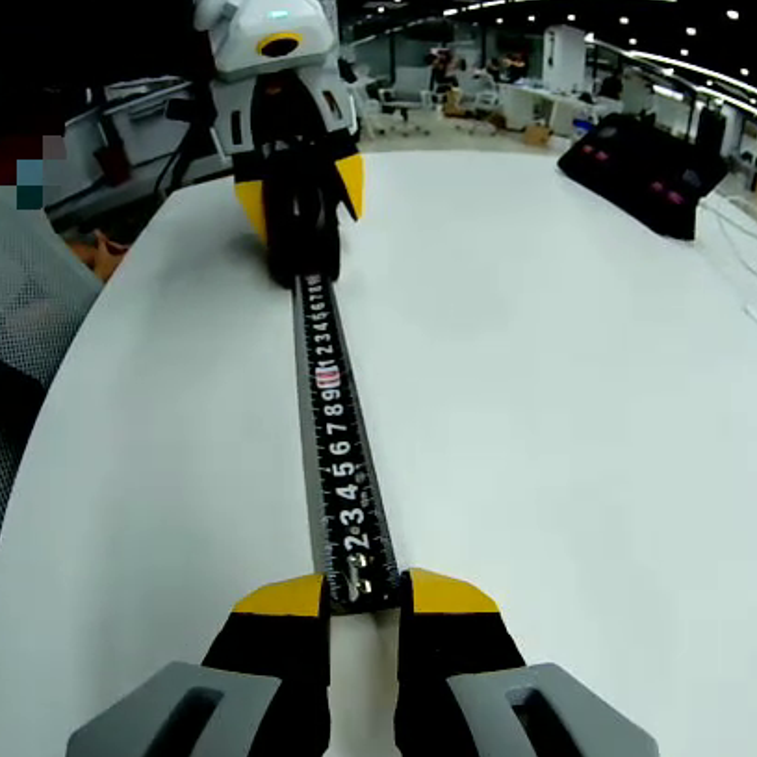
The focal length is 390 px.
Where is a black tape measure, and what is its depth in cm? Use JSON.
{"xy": [359, 566], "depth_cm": 11.7}
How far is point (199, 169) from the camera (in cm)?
82.0
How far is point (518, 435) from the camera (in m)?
0.162
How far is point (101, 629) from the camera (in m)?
0.103
